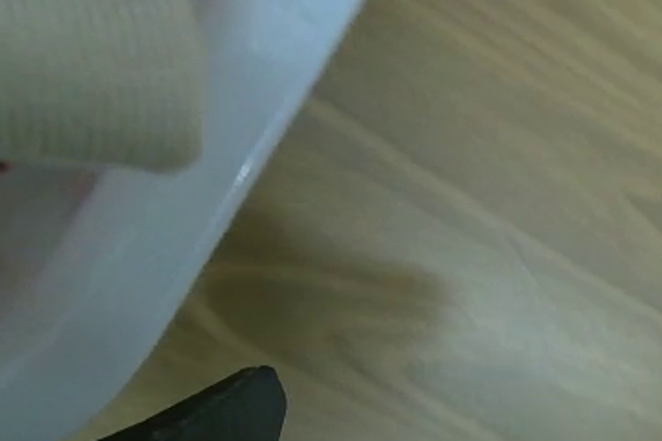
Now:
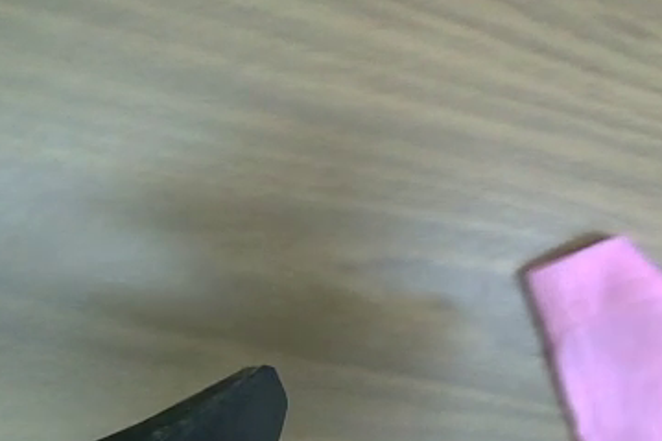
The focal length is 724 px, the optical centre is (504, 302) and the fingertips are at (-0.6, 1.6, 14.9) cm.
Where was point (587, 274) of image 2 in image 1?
out of view
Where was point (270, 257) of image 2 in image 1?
[582, 172]
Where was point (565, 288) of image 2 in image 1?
out of view
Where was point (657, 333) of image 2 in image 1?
out of view
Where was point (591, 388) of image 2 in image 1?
out of view
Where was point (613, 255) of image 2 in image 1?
out of view
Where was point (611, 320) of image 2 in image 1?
out of view
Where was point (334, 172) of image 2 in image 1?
[646, 115]
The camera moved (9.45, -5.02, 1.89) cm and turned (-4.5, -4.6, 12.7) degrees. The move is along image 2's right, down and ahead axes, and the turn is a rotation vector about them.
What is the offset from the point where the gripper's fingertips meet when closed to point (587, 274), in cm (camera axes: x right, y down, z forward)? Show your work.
In image 1: out of view, so can't triangulate
Depth by eye ≈ 22.2 cm
Right of the camera = (x − centre x) × depth / focal length = (587 − 504) × 22.2 / 724 = 2.5 cm
Down from the camera = (y − centre y) × depth / focal length = (274 − 302) × 22.2 / 724 = -0.9 cm
From the fingertips = (right, down, depth) − fingertips = (2.5, -0.9, 22.2) − (-0.6, 1.6, 14.9) = (3.1, -2.5, 7.3) cm
Between the fingers? no
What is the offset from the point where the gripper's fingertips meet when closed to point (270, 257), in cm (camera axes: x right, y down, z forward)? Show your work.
In image 1: (582, 172)
Lens distortion: small
Corrected for the turn = (582, 172) rotated by (4.5, 4.6, -12.7) degrees = (605, 90)
Parallax in x = 605 − 270 = 335 px
Pixels from centre = 605 − 504 = 101 px
Depth = (focal length × move right − pixels from centre × move ahead) / parallax = (724 × 9.45 − 101 × 1.89) / 335 = (6841.8 − 190.89) / 335 = 6650.91 / 335 = 19.9 cm
Right of the camera = (x − centre x) × depth / focal length = (270 − 504) × 19.9 / 724 = -6.4 cm
Down from the camera = (y − centre y) × depth / focal length = (257 − 302) × 19.9 / 724 = -1.2 cm
From the fingertips = (right, down, depth) − fingertips = (-6.4, -1.2, 19.9) − (-0.6, 1.6, 14.9) = (-5.8, -2.8, 5.0) cm
Between the fingers? no
